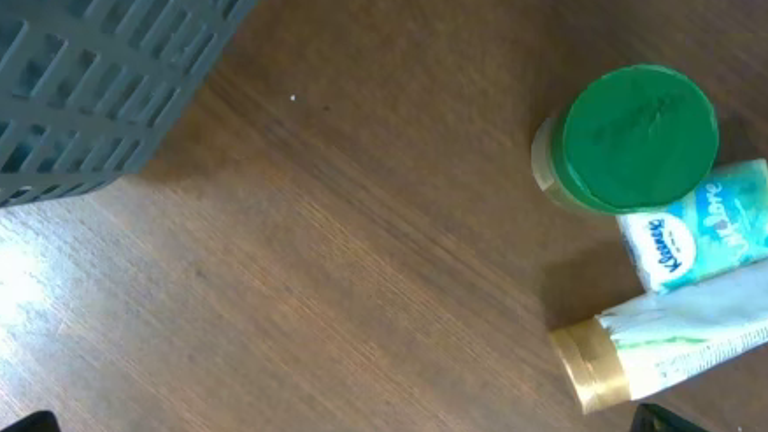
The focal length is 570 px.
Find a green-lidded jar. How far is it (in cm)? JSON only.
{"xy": [623, 150], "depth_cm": 25.1}
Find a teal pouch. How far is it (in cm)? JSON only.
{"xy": [721, 229], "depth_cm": 29.7}
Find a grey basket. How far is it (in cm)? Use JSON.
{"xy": [7, 43], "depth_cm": 18.8}
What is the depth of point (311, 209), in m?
0.361
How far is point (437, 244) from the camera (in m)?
0.350
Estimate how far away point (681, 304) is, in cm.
29.9
